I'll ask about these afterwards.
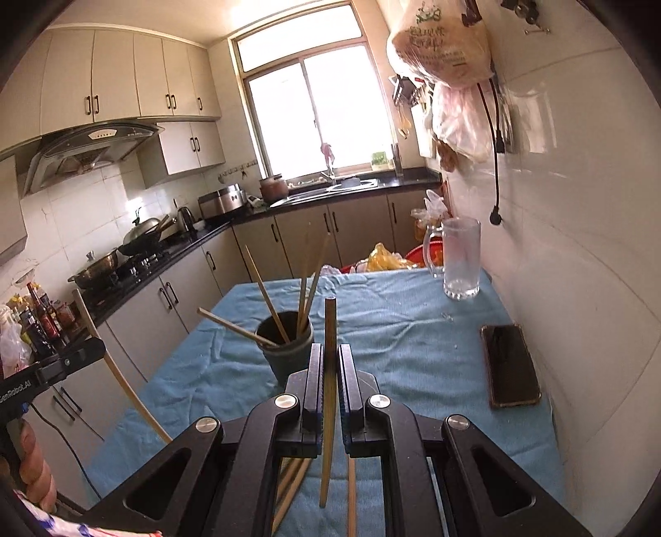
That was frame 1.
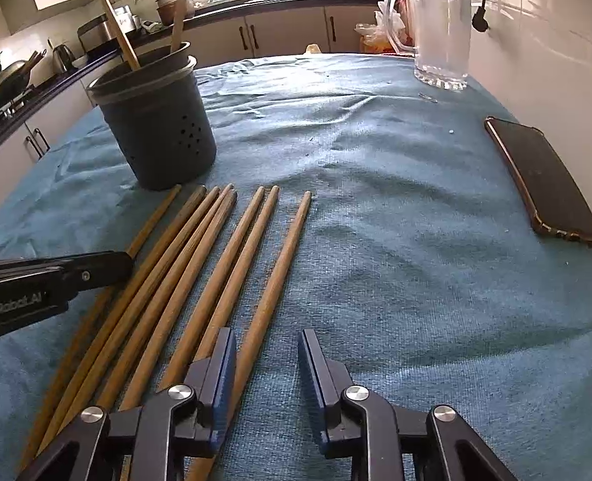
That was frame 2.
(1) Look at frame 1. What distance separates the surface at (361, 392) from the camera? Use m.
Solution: 0.087 meters
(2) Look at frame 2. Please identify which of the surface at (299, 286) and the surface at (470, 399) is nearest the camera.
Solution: the surface at (470, 399)
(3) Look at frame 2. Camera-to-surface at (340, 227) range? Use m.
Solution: 0.169 meters
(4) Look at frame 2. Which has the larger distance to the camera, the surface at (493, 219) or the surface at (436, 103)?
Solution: the surface at (436, 103)
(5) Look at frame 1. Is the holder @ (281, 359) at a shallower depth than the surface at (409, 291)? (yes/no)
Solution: yes
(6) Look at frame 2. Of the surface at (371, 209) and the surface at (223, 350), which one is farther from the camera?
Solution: the surface at (371, 209)
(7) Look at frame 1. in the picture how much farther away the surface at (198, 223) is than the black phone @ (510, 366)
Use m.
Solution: 1.475 meters
